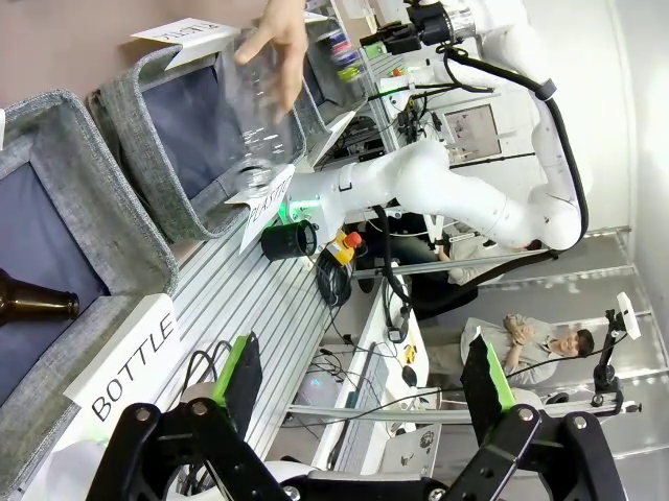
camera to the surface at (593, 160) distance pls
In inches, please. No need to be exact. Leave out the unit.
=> 93
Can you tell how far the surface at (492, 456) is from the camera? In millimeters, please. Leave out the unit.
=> 76
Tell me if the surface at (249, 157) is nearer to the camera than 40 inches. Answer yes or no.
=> yes
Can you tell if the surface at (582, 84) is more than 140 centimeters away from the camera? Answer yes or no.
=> yes
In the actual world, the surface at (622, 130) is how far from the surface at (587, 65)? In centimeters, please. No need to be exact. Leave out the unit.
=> 57
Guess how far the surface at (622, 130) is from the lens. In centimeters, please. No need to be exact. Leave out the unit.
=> 212
